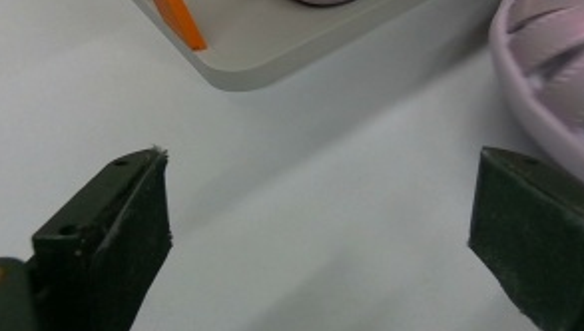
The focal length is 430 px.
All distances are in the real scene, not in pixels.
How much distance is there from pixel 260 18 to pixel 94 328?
0.614ft

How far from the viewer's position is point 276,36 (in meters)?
0.212

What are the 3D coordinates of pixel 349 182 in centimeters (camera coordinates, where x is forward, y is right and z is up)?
(16.3, 2.2, -0.6)

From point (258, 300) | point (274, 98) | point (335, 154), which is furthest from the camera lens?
point (274, 98)

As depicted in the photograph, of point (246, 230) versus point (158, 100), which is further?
point (158, 100)

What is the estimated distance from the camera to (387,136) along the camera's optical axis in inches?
6.90

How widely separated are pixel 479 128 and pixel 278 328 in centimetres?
10.9

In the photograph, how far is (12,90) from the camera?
0.223 meters

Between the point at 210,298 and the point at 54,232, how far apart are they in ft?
0.267

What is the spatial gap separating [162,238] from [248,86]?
117 mm

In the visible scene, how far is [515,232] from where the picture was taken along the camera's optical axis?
0.274 ft

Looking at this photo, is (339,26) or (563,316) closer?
(563,316)

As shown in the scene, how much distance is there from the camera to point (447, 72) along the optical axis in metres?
0.195

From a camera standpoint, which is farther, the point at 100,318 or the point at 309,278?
the point at 309,278

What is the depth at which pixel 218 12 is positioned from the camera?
233 mm

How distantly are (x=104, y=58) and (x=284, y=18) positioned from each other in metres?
0.100

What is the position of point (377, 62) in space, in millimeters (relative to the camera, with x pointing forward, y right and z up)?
(205, 41, 49)

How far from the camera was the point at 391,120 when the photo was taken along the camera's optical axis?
181mm

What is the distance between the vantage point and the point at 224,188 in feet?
0.550

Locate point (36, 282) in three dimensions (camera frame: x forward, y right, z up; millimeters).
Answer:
(66, -39, -18)

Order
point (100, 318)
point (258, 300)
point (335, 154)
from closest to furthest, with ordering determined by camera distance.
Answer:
point (100, 318) → point (258, 300) → point (335, 154)

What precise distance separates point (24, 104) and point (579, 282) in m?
0.236

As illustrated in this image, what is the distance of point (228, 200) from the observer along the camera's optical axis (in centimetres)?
16.4
